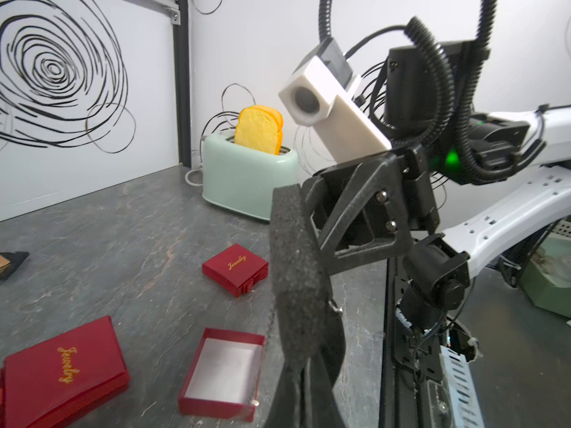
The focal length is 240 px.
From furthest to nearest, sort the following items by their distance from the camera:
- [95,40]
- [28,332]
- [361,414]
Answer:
[95,40] → [28,332] → [361,414]

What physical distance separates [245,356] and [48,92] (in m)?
0.613

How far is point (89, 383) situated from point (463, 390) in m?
0.461

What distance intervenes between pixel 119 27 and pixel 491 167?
76.9 cm

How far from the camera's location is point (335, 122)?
179 mm

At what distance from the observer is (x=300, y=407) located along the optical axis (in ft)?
0.211

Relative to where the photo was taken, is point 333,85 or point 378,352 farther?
point 378,352

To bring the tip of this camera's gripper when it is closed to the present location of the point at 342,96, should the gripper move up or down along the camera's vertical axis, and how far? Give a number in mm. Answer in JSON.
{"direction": "up", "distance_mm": 128}

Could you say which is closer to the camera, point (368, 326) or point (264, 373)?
point (264, 373)

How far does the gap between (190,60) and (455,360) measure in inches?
36.47

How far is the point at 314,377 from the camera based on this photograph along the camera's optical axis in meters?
0.073

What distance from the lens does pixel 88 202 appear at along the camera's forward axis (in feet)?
1.881

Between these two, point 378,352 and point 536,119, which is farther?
point 378,352

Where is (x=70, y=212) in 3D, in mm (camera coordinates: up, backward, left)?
(4, -534, 446)

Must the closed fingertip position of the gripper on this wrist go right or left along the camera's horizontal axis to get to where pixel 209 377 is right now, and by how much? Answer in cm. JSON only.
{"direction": "left", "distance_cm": 10.0}

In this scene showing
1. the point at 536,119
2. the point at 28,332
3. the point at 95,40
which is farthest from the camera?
the point at 95,40

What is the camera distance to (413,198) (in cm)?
16.8

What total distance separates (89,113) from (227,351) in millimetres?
597

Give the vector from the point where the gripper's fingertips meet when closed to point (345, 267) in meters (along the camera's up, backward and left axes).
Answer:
(0.019, -0.056, -0.032)

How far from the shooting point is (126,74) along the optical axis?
2.062 ft

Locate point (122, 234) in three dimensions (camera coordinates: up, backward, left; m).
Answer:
(-0.038, -0.501, 0.322)

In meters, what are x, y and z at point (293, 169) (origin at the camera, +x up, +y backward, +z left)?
(0.098, -0.575, -0.022)

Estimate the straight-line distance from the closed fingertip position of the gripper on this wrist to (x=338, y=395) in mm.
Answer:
275

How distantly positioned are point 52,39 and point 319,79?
2.040 feet

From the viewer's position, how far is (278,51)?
0.620 meters

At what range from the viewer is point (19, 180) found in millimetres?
516

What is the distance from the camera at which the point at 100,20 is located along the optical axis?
21.55 inches
